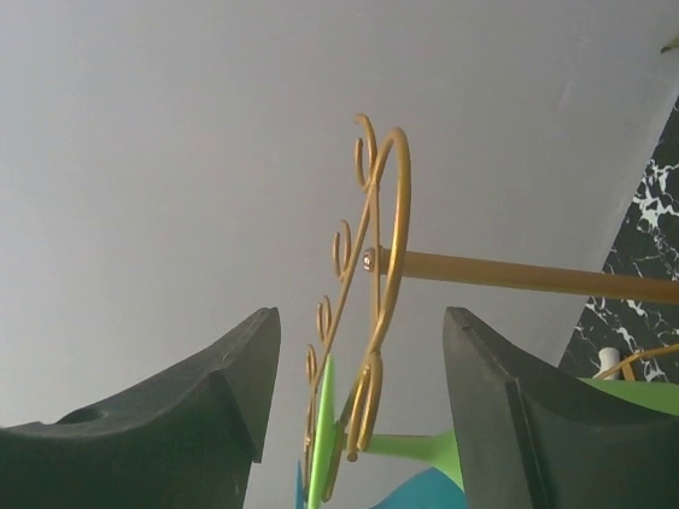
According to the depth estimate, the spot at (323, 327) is 24.0 inches from the camera.
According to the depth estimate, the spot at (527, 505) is 2.7 inches from the camera.
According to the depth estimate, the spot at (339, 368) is 25.5 inches from the camera.
